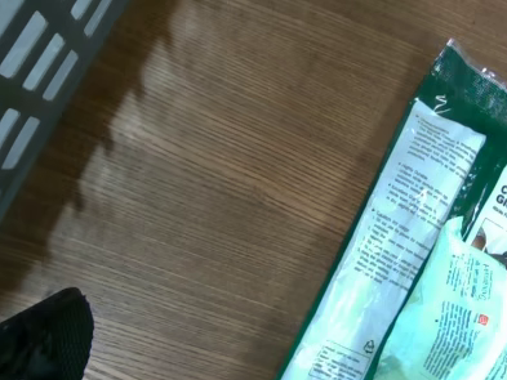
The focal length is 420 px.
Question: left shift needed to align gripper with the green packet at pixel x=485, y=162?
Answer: No

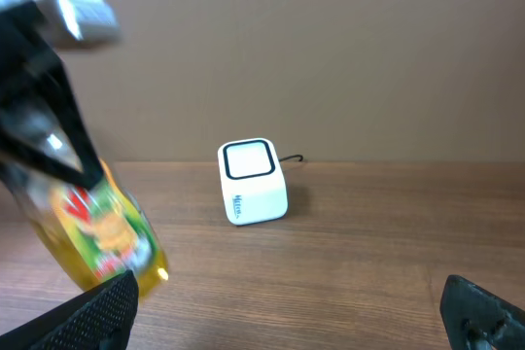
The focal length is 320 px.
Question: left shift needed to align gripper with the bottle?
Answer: Yes

